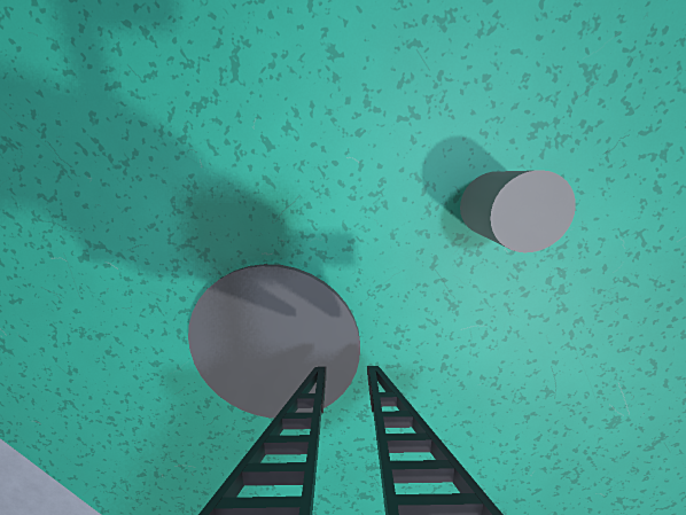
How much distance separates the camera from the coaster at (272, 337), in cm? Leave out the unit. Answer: 16.0
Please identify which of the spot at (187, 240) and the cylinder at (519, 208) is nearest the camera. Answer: cylinder at (519, 208)
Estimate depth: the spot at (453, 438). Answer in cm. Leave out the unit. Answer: 17.7
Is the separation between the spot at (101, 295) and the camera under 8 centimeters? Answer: no
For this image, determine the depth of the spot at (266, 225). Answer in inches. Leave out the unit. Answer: 5.8
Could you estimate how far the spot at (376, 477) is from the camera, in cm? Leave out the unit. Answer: 18.9
